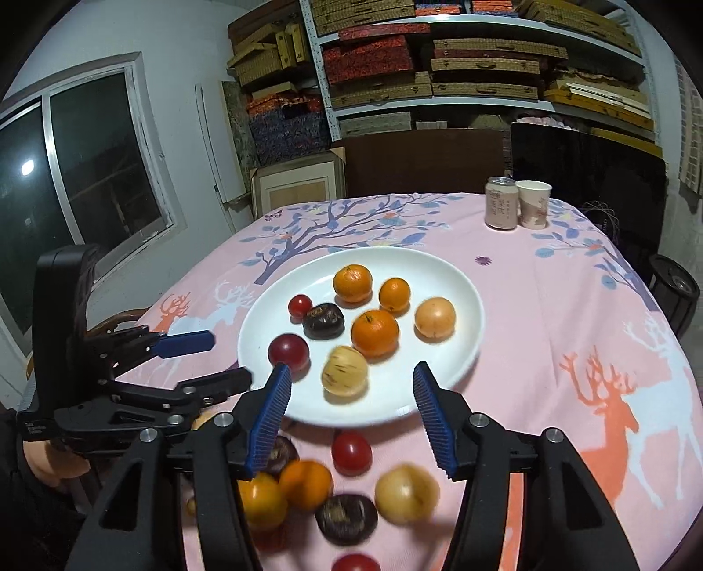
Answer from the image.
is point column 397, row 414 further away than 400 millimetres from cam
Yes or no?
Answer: no
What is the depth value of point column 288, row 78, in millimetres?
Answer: 1320
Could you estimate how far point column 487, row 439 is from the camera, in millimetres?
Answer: 65
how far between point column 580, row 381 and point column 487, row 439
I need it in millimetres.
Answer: 199
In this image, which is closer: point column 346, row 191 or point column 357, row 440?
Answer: point column 357, row 440
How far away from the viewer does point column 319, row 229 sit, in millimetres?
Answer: 553
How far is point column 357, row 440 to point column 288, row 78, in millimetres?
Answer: 1991
